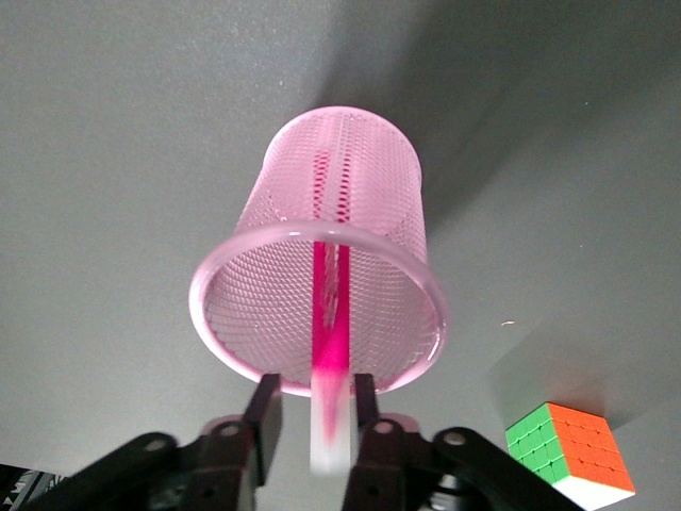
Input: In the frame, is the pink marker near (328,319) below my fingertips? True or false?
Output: false
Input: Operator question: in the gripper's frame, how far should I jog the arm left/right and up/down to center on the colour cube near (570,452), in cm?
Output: 18.4 centimetres right / 9.8 centimetres down
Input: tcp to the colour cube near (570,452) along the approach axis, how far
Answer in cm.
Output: 14.0 centimetres
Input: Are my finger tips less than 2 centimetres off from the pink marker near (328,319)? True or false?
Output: false
